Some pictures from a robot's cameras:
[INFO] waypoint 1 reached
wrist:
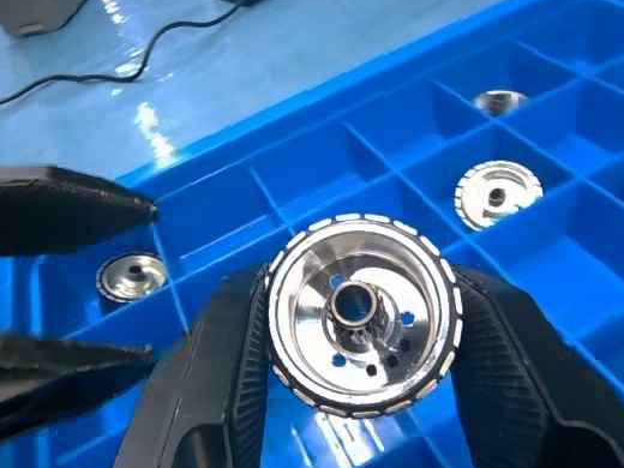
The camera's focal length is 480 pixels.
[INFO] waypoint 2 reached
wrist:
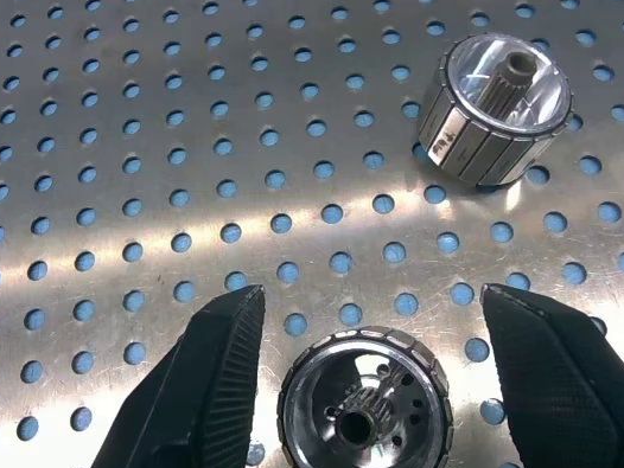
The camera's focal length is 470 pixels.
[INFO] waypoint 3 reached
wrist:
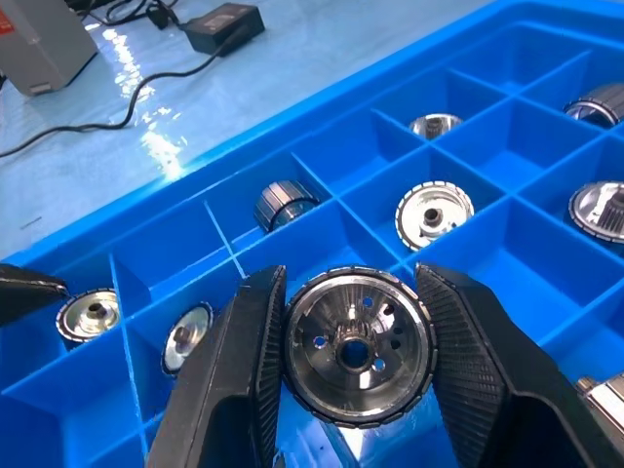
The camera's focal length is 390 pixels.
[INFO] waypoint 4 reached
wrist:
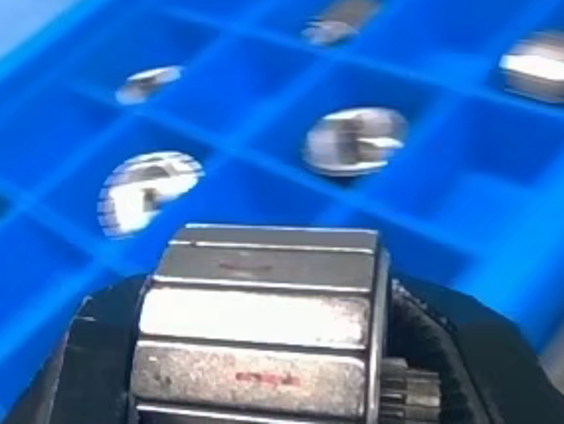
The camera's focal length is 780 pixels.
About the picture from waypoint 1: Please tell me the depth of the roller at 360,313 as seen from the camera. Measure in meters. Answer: Roughly 0.092 m
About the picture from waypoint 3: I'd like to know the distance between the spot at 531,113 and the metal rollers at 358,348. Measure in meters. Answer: Roughly 0.175 m
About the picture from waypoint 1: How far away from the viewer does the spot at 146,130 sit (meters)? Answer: Roughly 0.356 m
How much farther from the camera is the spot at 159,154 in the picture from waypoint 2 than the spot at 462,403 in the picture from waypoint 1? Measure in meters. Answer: 0.102 m
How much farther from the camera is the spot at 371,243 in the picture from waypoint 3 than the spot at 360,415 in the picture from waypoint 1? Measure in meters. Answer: 0.093 m
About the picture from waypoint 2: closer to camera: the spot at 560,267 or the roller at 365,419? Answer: The roller at 365,419
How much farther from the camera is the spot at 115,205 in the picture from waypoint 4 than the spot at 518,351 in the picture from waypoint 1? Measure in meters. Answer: 0.201 m
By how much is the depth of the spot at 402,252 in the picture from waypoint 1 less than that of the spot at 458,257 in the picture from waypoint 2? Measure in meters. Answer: 0.072 m
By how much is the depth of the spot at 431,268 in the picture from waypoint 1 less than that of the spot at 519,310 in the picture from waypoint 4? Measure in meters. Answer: 0.093 m
